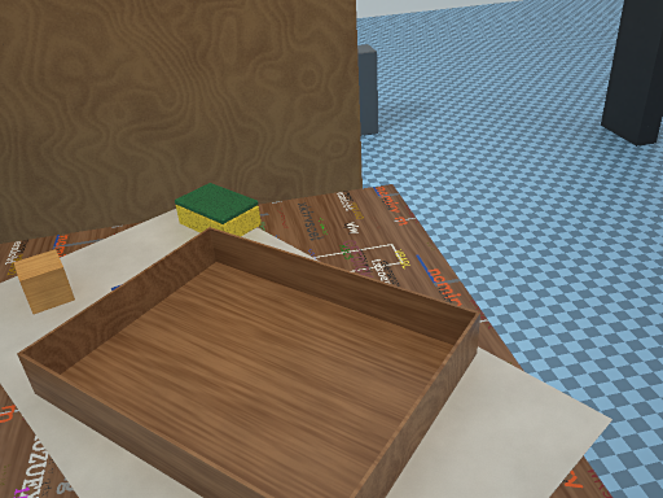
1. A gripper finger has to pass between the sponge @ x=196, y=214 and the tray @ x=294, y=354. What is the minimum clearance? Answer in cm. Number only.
3.3
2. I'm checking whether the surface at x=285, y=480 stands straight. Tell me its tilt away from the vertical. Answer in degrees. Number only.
90
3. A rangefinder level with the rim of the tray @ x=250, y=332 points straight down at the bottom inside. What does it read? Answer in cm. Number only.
4.1
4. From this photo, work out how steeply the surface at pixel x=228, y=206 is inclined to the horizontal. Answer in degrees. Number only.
1
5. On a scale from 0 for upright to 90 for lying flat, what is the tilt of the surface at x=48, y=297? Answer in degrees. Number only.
0
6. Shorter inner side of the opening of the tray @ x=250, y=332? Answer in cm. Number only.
21.6
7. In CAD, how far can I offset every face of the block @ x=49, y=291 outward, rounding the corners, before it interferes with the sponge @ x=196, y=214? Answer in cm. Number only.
14.5
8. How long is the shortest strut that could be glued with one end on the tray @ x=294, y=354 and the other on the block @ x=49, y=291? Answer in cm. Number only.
8.1
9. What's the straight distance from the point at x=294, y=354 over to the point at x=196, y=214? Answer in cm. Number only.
25.0
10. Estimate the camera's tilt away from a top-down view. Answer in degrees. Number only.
58
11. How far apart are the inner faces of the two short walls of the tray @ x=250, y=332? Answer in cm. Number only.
28.9
